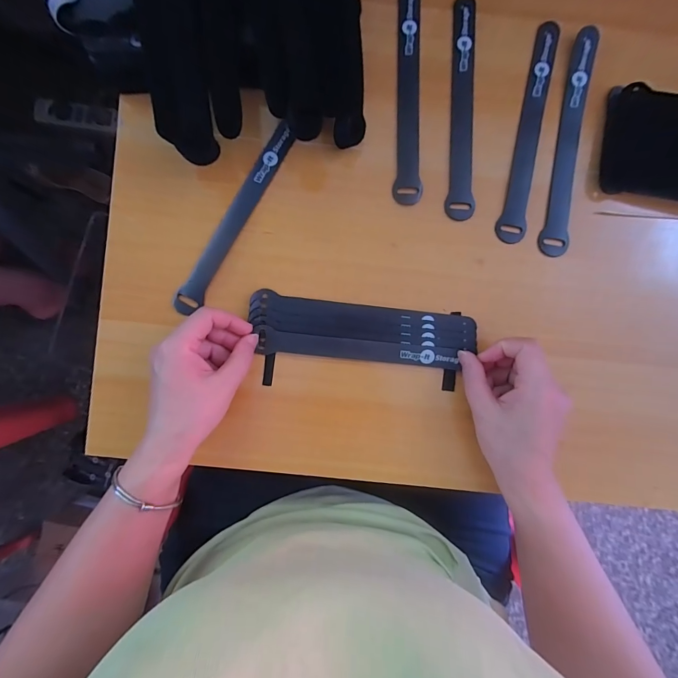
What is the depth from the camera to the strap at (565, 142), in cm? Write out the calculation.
Opposite edges: (585, 27), (550, 256)
Physical size across the view ≈ 21.3 cm
Size in the image = √((585 - 550)² + (256 - 27)²) = 232 px
Focal length ≈ 360 px
Distance from the camera = focal length · physical size / size in the image = 360 · 21.3 / 232 = 33.1 cm
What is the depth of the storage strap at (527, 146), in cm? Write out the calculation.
Opposite edges: (554, 22), (508, 243)
Physical size across the view ≈ 20.8 cm
Size in the image = √((554 - 508)² + (243 - 22)²) = 226 px
Distance from the camera = focal length · physical size / size in the image = 360 · 20.8 / 226 = 33.1 cm
